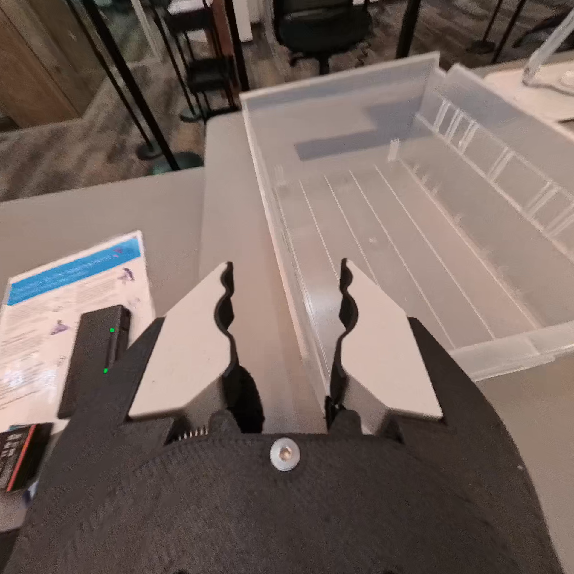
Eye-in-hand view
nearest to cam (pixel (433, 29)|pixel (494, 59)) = pixel (494, 59)
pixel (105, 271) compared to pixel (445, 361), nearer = pixel (445, 361)
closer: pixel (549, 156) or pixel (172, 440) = pixel (172, 440)
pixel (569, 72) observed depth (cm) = 37.9
